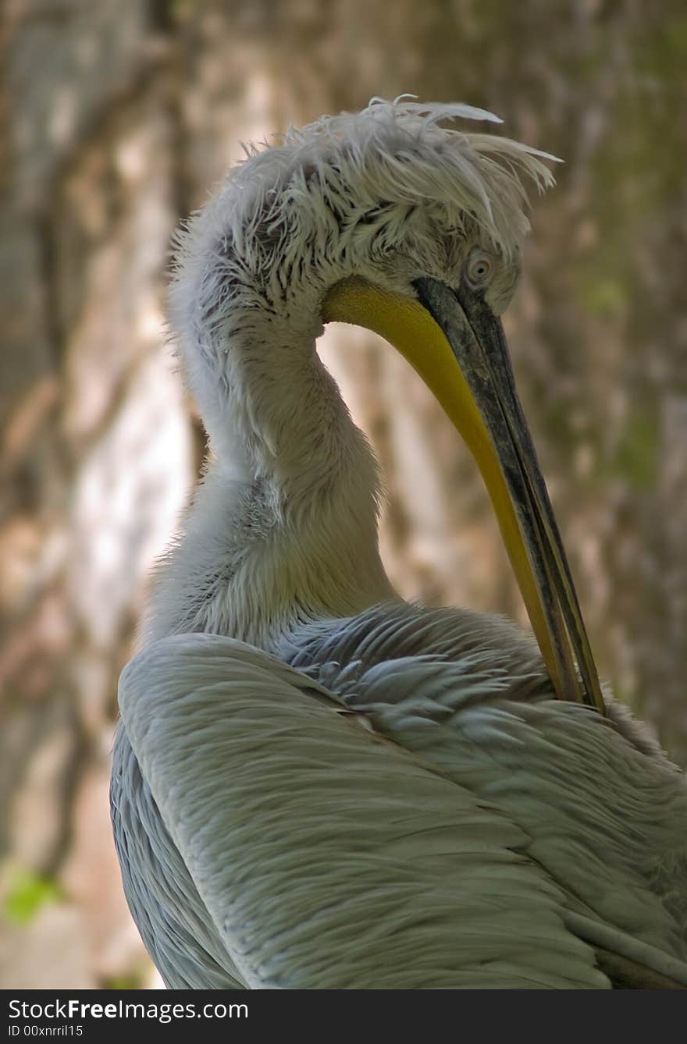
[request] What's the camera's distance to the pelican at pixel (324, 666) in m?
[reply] Roughly 1.39 m
